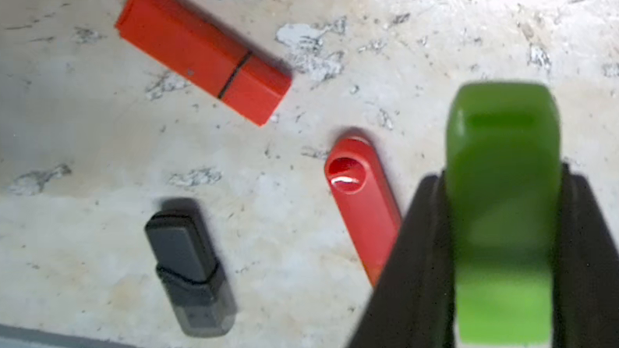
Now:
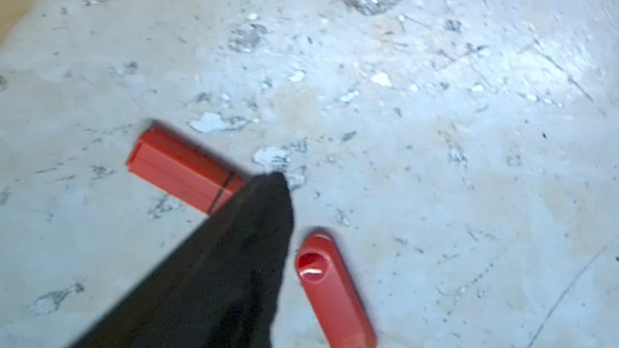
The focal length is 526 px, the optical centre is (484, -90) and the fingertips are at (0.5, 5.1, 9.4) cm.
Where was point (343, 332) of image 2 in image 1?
[378, 250]
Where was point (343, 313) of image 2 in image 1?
[380, 231]
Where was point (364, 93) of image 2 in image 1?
out of view
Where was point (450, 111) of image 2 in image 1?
out of view
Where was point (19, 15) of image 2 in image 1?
out of view
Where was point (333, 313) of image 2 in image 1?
[368, 229]
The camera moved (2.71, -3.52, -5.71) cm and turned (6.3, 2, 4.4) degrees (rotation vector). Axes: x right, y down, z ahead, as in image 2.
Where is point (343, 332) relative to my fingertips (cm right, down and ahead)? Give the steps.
In image 1: (378, 250)
Lens distortion: small
Corrected for the turn = (378, 250) rotated by (-6.3, -2, -4.4) degrees = (380, 350)
Parallax in x = 380 - 343 = 37 px
Pixels from centre = 380 - 484 = -104 px
Depth = (focal length * move right - pixels from centre * move ahead) / parallax = (526 * 2.71 - (-104) * (-5.71)) / 37 = (1425.46 - 593.84) / 37 = 831.62 / 37 = 22.5 cm
Right of the camera ~ -6.1 cm
Down from the camera ~ 16.9 cm
Offset = (right, down, depth) - fingertips = (-6.1, 16.9, 22.5) - (0.5, 5.1, 9.4) = (-6.6, 11.8, 13.1) cm
Between the fingers? no
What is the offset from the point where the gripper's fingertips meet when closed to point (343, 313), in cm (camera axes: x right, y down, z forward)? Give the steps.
In image 1: (380, 231)
Lens distortion: small
Corrected for the turn = (380, 231) rotated by (-6.3, -2, -4.4) degrees = (381, 328)
Parallax in x = 381 - 343 = 38 px
Pixels from centre = 381 - 484 = -103 px
Depth = (focal length * move right - pixels from centre * move ahead) / parallax = (526 * 2.71 - (-103) * (-5.71)) / 38 = (1425.46 - 588.13) / 38 = 837.33 / 38 = 22.0 cm
Right of the camera ~ -5.9 cm
Down from the camera ~ 15.9 cm
Offset = (right, down, depth) - fingertips = (-5.9, 15.9, 22.0) - (0.5, 5.1, 9.4) = (-6.4, 10.8, 12.6) cm
Between the fingers? no
